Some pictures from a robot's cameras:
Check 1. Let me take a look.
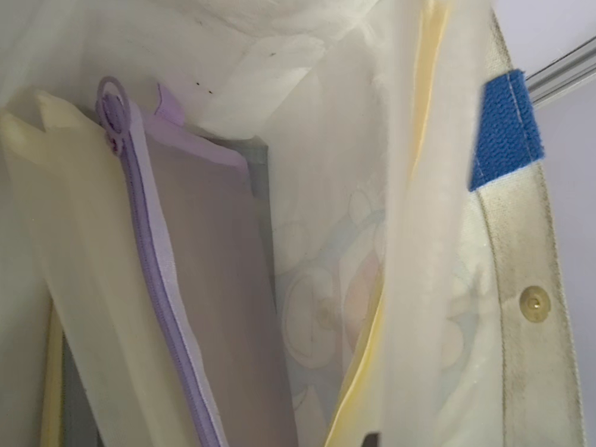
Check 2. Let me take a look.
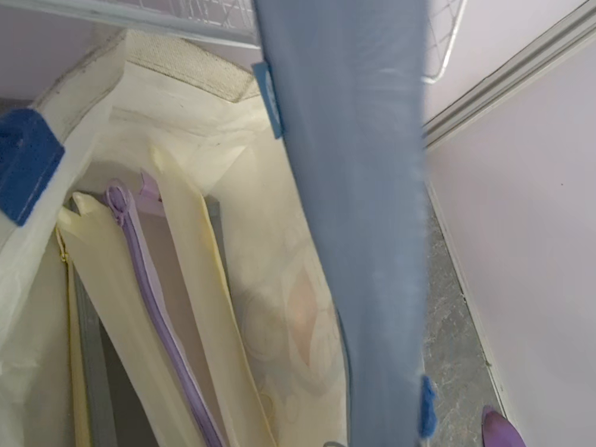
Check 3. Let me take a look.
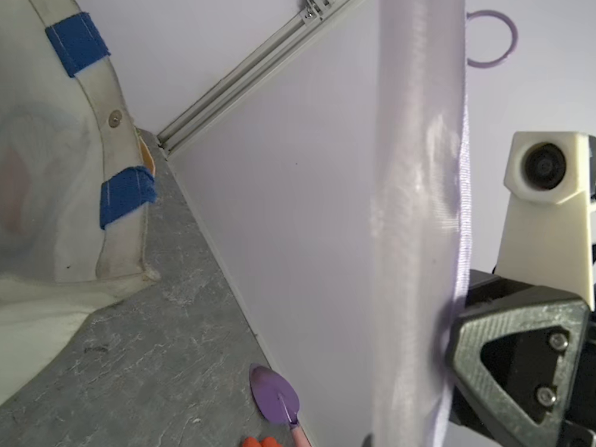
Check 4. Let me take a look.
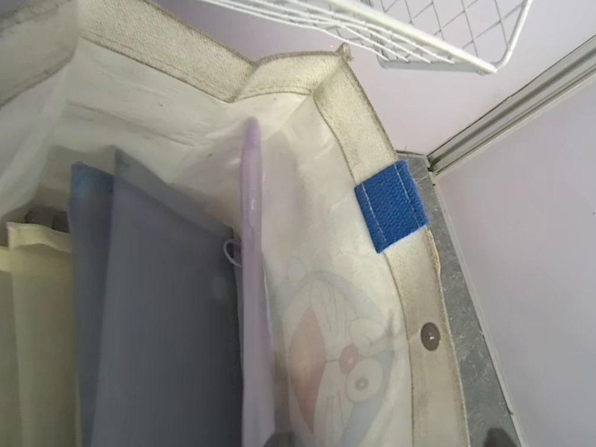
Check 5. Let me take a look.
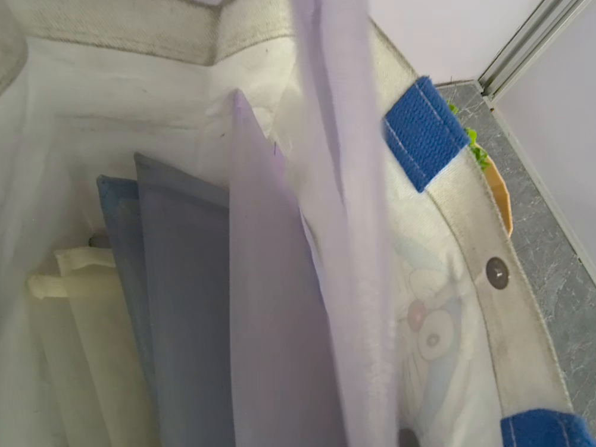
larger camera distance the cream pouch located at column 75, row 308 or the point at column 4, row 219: The cream pouch located at column 75, row 308.
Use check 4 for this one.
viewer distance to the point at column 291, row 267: 28.9 centimeters.
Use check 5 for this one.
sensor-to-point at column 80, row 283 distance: 23.2 centimeters.
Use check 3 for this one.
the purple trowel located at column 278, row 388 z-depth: 64.7 centimeters.
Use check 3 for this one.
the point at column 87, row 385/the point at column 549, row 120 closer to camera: The point at column 87, row 385.
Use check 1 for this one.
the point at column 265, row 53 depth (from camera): 20.0 centimeters.
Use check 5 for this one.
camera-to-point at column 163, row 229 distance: 21.9 centimeters.
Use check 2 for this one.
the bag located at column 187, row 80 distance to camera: 24.2 centimeters.
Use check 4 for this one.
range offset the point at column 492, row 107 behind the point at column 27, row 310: 33.3 centimeters.
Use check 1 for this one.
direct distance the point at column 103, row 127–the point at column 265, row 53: 7.6 centimeters.
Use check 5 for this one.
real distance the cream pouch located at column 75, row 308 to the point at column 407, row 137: 18.3 centimeters.
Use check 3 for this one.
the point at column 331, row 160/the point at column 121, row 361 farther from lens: The point at column 331, row 160.
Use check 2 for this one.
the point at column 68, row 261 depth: 34.1 centimeters.
